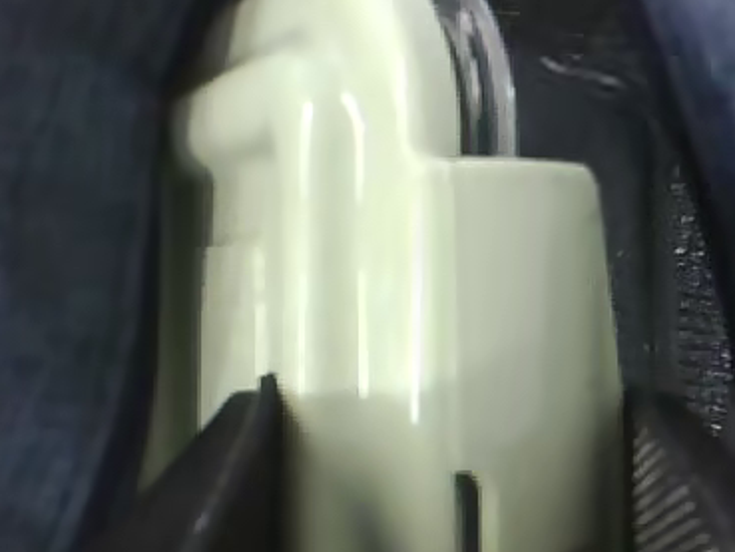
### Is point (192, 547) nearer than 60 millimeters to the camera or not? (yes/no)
no

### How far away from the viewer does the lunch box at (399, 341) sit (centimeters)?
9.6 centimeters

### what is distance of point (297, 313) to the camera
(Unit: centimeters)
10.7 centimeters

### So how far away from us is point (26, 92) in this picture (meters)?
0.124 meters

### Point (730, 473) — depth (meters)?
0.092 meters

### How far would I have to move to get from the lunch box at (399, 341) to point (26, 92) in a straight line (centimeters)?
6.0 centimeters

